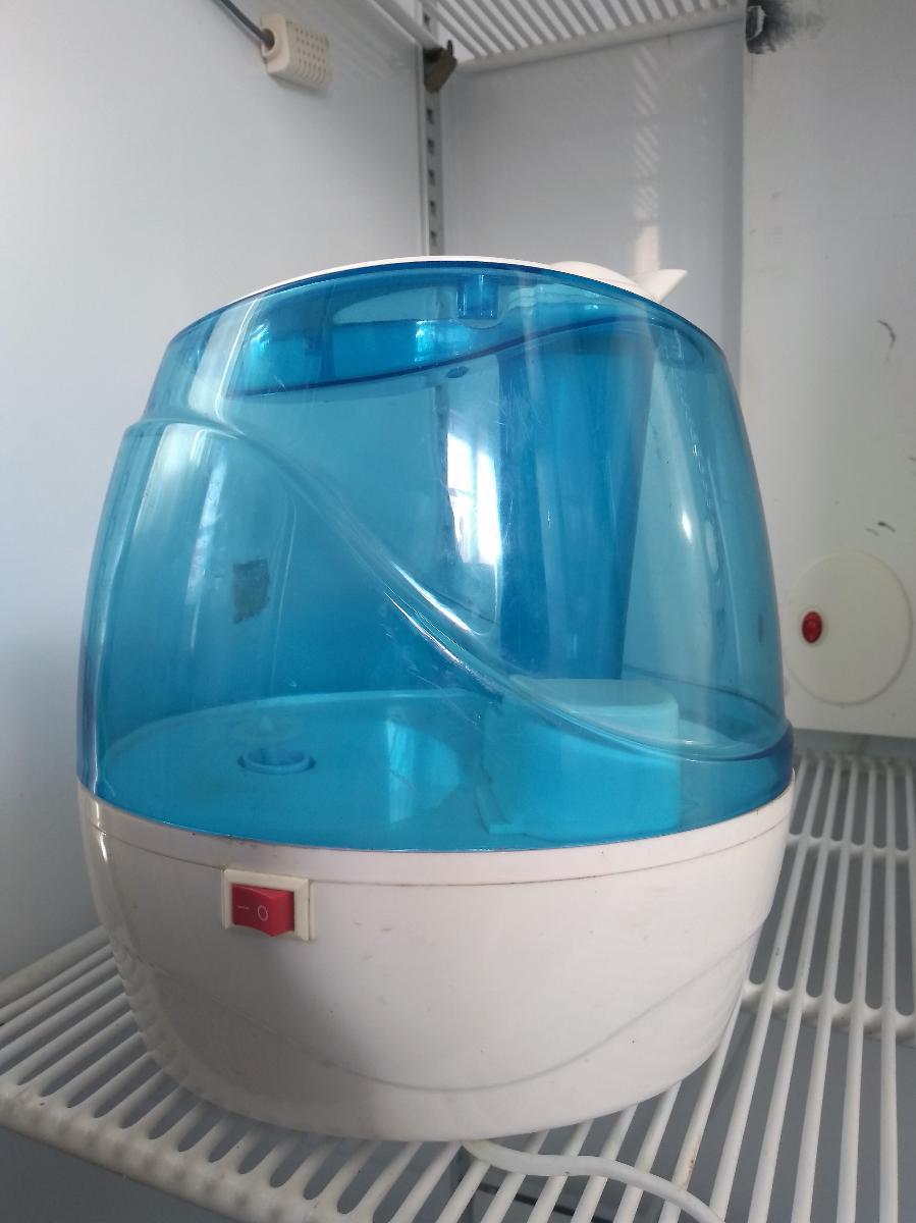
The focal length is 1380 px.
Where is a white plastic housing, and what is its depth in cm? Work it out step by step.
Pixel: (437, 971)
Edges: (123, 976), (745, 966)
Size in pixels = √((745 - 123)² + (976 - 966)²) = 622 px
Actual size ≈ 18.4 cm
Distance = focal length · actual size / size in pixels = 1380 · 18.4 / 622 = 40.8 cm
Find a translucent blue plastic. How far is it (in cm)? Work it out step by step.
Pixel: (437, 574)
Edges: (90, 588), (769, 564)
Size in pixels = √((769 - 90)² + (588 - 564)²) = 679 px
Actual size ≈ 20.9 cm
Distance = focal length · actual size / size in pixels = 1380 · 20.9 / 679 = 42.5 cm
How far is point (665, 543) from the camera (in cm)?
43.6
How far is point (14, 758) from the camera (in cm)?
54.9
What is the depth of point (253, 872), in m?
0.40
